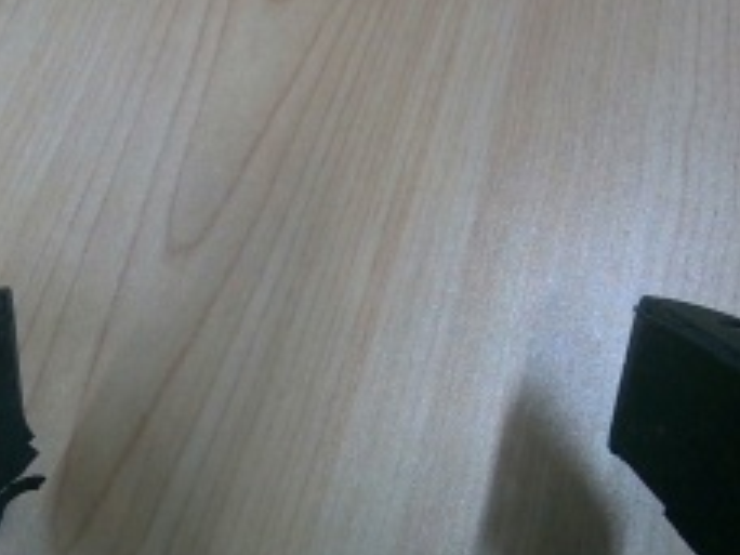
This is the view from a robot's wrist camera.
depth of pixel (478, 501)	4 inches
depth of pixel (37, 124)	5 inches
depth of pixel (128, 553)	4 inches
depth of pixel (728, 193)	5 inches
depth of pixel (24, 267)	4 inches
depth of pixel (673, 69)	6 inches
